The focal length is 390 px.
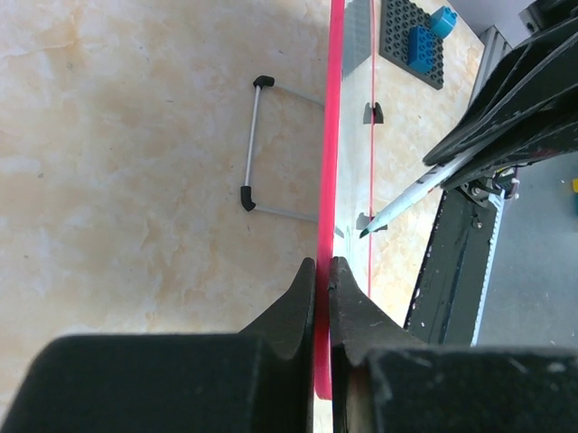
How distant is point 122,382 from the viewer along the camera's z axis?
3.3 centimetres

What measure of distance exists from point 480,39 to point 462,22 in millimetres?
102

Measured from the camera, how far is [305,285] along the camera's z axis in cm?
11.1

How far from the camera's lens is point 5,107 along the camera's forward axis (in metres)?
0.323

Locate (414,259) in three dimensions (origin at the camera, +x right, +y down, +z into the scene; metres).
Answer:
(0.168, 0.057, 0.506)

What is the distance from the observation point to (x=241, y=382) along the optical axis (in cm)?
3.2

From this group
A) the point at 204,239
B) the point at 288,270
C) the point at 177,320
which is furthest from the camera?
the point at 288,270

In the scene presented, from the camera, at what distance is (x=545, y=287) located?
0.642 meters

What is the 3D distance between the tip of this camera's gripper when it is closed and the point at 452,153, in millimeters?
105

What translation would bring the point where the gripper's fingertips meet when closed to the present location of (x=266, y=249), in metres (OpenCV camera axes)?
(-0.036, 0.014, 0.256)

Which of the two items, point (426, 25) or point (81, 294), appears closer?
point (81, 294)

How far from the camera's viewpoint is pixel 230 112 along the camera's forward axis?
1.375 feet

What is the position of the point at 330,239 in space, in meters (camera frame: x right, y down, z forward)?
(0.016, 0.009, 0.148)

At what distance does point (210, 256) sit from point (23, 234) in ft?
0.473

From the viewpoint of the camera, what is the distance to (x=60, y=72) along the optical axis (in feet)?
1.139

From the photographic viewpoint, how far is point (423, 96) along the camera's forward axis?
1.936 feet

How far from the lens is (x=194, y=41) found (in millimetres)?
417

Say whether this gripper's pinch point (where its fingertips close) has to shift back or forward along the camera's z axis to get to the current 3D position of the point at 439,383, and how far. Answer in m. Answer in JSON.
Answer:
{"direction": "back", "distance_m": 0.118}

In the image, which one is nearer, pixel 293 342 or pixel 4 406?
pixel 293 342

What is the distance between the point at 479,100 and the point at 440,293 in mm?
360

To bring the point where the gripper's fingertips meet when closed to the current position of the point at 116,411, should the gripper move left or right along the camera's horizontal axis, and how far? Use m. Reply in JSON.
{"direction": "left", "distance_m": 0.027}

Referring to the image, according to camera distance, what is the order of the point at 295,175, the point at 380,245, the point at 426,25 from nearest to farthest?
the point at 295,175 → the point at 380,245 → the point at 426,25

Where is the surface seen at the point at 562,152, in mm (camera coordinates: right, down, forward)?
(126, -30, 168)

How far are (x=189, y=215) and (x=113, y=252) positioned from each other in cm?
7.1

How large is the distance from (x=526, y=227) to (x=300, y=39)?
19.58 inches

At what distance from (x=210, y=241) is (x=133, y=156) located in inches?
4.03

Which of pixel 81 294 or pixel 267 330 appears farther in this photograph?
pixel 81 294
